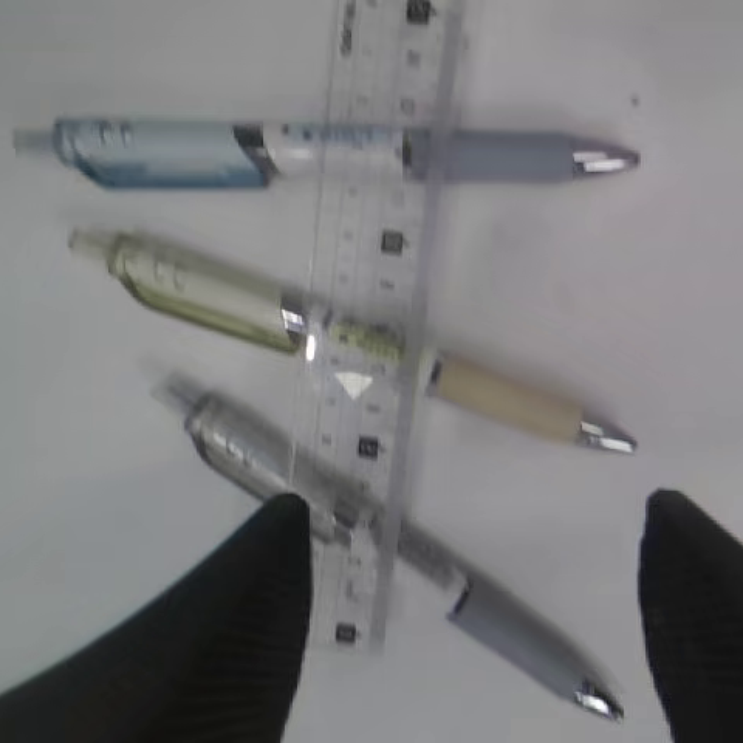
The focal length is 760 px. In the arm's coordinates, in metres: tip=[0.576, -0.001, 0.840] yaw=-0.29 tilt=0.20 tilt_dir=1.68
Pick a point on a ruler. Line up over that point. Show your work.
Ruler: at (397, 47)
Spot straight below the gripper: (496, 415)
Offset right in the picture ≈ -0.026 m
Offset up in the picture ≈ 0.090 m
Picture right, in the arm's axes = (cos(yaw), sin(yaw)) = (cos(-0.29), sin(-0.29)) = (0.958, -0.286)
Picture up, in the arm's axes = (-sin(yaw), cos(yaw)) = (0.286, 0.958)
Move = offset right × picture right + offset up × picture up = -0.026 × (0.958, -0.286) + 0.090 × (0.286, 0.958) = (0.001, 0.094) m
New position = tip + move = (0.576, -0.001) + (0.001, 0.094) = (0.577, 0.093) m
Length of the move = √(0.001² + 0.094²) = 0.094 m
Lined up before the move (within 0.02 m)? 0.094 ≥ 0.02, so no
